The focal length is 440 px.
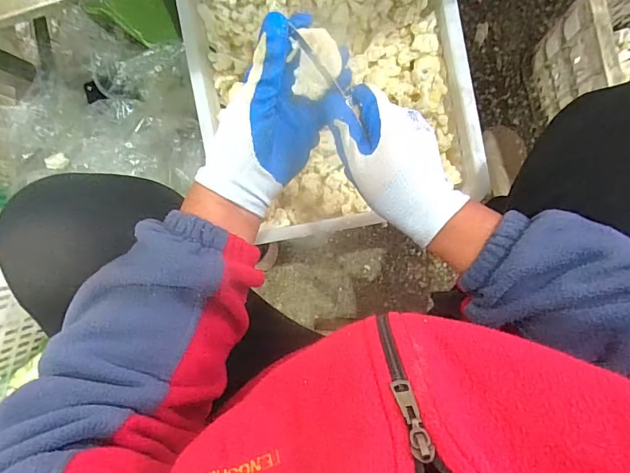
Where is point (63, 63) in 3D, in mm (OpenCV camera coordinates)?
(-490, -336, 860)

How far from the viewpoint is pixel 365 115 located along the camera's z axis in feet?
1.213

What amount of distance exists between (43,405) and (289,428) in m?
0.177

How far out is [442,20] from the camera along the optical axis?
57.8cm

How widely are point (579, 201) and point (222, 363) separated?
1.161ft

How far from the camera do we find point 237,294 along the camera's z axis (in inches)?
13.60

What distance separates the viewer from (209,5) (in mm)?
655

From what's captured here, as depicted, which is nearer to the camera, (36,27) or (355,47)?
(355,47)

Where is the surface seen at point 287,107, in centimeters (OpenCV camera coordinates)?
(-2.4, -11.5, 39.4)

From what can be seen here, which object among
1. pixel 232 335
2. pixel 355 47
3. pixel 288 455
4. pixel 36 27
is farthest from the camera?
pixel 36 27

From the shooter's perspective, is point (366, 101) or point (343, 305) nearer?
point (366, 101)

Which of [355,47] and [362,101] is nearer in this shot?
[362,101]

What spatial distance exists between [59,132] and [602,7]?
85.3 cm

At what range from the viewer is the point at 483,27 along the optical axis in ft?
2.687

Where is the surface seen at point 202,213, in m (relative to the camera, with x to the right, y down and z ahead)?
(-0.092, -0.019, 0.360)

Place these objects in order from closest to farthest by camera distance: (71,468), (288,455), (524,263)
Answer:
1. (288,455)
2. (71,468)
3. (524,263)

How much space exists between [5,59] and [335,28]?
0.619m

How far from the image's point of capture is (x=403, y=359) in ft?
0.724

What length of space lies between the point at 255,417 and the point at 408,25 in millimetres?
564

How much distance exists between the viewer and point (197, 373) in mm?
336

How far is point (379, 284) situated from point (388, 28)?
453 millimetres

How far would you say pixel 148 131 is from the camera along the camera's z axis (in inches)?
28.81

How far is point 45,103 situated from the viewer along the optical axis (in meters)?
0.794
